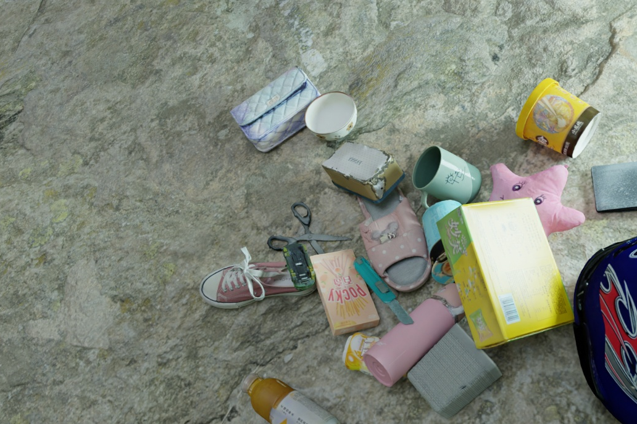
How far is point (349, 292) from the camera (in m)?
0.999
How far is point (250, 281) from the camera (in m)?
1.018
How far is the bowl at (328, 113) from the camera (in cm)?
121.4
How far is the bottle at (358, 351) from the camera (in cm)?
93.6
